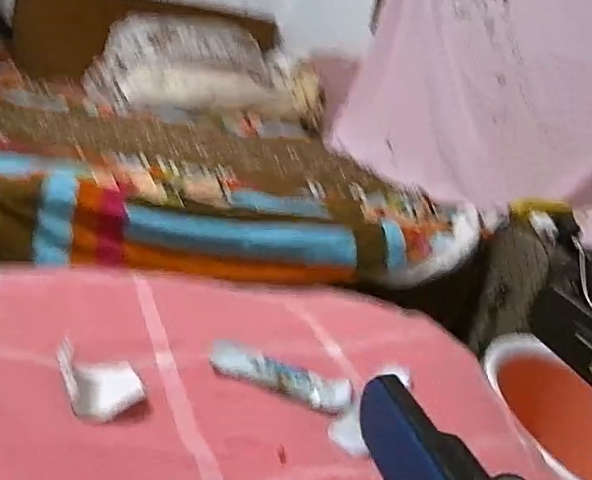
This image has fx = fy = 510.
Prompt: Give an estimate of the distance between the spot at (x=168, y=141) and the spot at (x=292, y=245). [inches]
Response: 30.8 in.

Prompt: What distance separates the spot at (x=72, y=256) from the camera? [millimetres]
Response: 620 mm.

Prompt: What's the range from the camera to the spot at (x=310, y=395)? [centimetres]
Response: 25.6 cm.

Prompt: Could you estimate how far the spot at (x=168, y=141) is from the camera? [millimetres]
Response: 1424 mm.

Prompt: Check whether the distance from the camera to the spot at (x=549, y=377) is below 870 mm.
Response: Yes.

